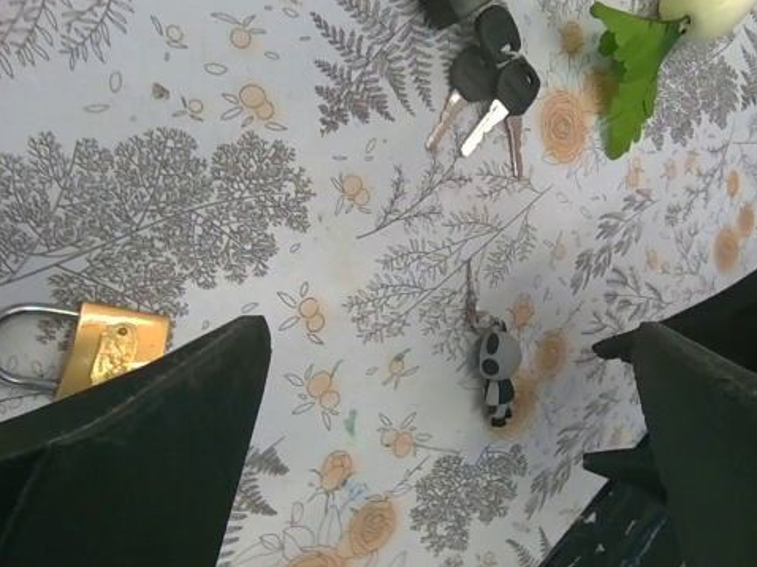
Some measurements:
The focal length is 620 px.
Prompt: Reading the photo left to right like a line of English text, do you come to the small brass padlock near (116, 339) after or before the photo's centre?
Response: Before

Prompt: If a robot cleared objects in order of distance from the camera, nearest first, would the black-headed key near (518, 84) be cleared before the small brass padlock near (116, 339)?
Response: No

Prompt: If the black-headed key near (518, 84) were stacked directly on top of the small brass padlock near (116, 339), which way would the black-headed key near (518, 84) have to shift sideways in the image: right or left?
Response: Left

Prompt: Mirror this picture across its horizontal midline: is the black-headed key near (518, 84) now right or left of centre?
Response: Right

